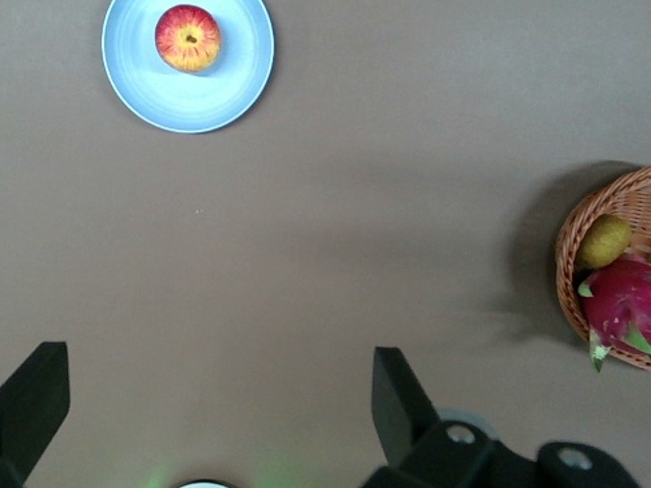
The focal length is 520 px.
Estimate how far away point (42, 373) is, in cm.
13.1
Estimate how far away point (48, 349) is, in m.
0.141
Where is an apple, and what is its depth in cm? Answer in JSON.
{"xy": [186, 31], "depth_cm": 55.1}
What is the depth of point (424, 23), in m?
0.617
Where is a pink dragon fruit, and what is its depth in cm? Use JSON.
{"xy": [628, 296], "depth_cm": 56.0}
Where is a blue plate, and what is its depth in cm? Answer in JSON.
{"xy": [174, 100], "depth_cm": 62.2}
